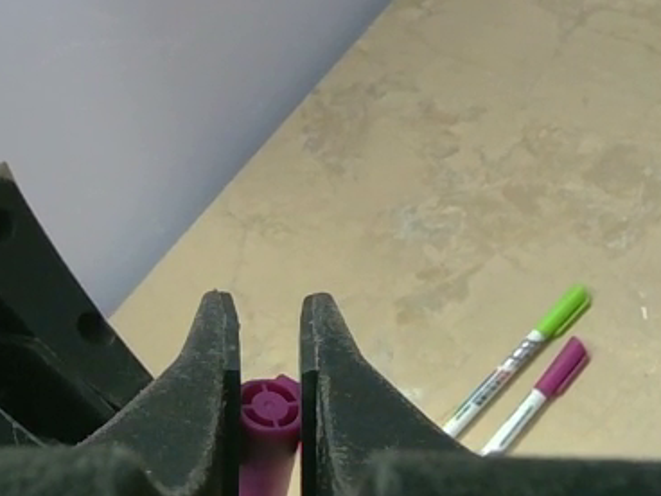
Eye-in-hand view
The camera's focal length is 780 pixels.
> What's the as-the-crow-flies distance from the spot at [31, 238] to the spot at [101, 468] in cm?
about 15.3 centimetres
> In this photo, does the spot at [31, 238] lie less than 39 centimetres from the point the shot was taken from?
yes
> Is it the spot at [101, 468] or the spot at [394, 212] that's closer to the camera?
the spot at [101, 468]
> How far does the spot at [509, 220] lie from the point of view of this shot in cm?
about 58.7 centimetres
